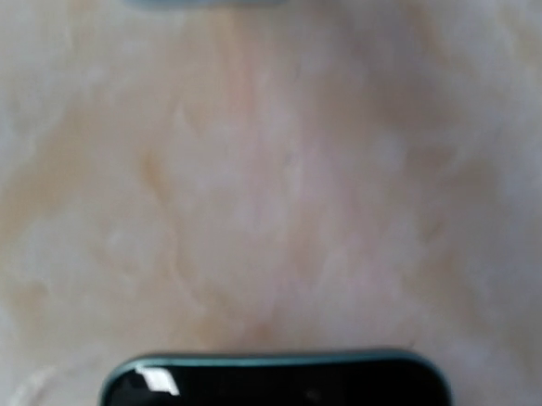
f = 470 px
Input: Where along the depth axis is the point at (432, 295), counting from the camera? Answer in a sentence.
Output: The point at (432, 295) has a depth from the camera of 155 mm.
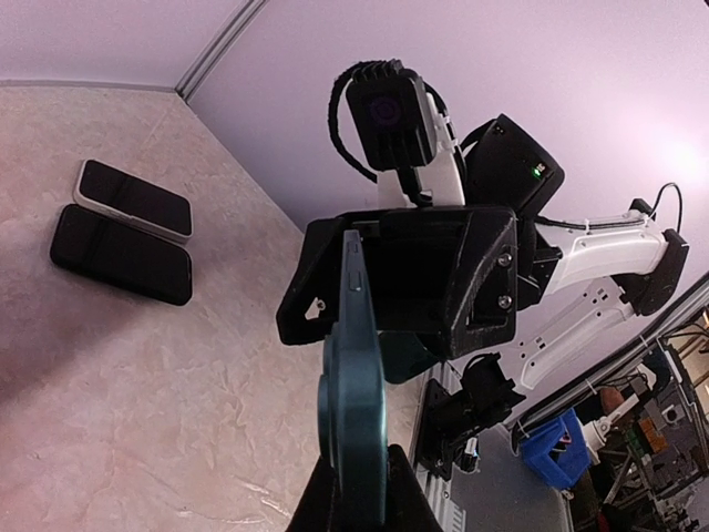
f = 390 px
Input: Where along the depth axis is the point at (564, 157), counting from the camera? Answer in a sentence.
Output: The point at (564, 157) has a depth from the camera of 595 mm.
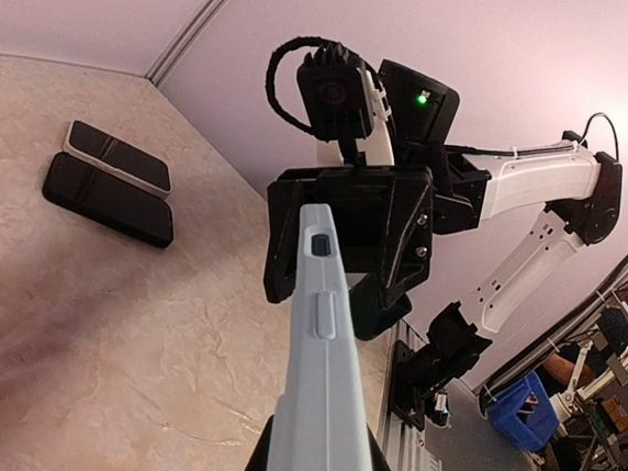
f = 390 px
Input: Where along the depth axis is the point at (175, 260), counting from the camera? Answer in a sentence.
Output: The point at (175, 260) has a depth from the camera of 392 mm.
